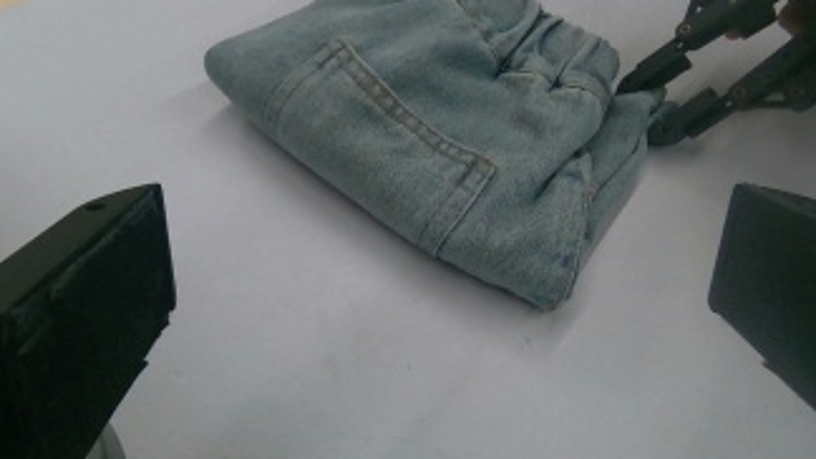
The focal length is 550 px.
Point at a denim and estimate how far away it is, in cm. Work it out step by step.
Location: (424, 87)
Edges: (310, 4), (610, 213)
Apparent size = √((610 − 310)² + (213 − 4)²) = 366 px
Real size ≈ 17.6 cm
Depth = focal length × real size / apparent size = 550 × 17.6 / 366 = 26.4 cm
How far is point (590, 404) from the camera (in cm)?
20.3
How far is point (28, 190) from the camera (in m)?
0.253
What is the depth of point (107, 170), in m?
0.263
